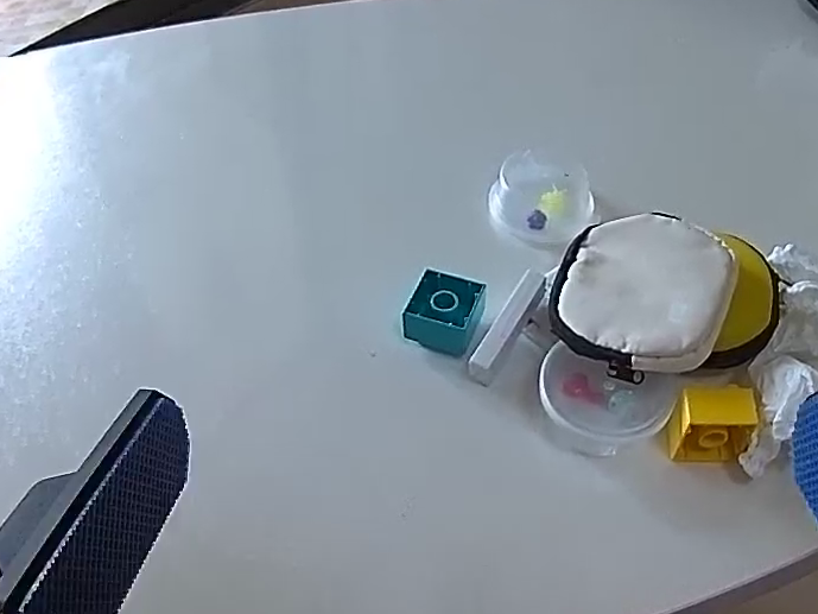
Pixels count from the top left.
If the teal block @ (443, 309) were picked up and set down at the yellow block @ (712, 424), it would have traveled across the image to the right.
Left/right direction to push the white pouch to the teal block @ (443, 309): left.
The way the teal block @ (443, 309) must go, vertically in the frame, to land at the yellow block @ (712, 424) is down.
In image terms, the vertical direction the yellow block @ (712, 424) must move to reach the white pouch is up.
